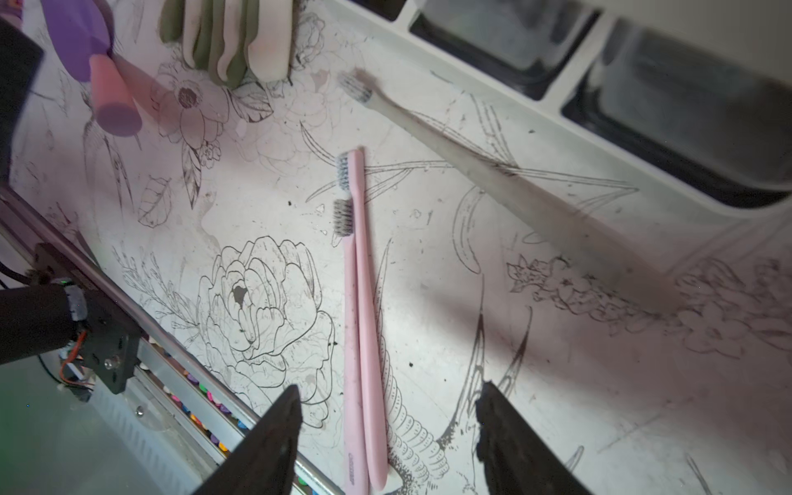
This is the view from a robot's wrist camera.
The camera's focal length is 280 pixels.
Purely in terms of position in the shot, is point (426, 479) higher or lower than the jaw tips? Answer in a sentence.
Point (426, 479) is lower in the shot.

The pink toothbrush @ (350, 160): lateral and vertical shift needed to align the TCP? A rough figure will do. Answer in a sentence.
For a straight-on approach to the pink toothbrush @ (350, 160), shift the end effector 23 mm to the left and 56 mm up.

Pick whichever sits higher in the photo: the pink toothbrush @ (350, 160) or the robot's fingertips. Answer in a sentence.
The pink toothbrush @ (350, 160) is higher in the photo.

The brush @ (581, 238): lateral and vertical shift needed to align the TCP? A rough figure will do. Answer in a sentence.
For a straight-on approach to the brush @ (581, 238), shift the end effector 81 mm to the right and 36 mm up.

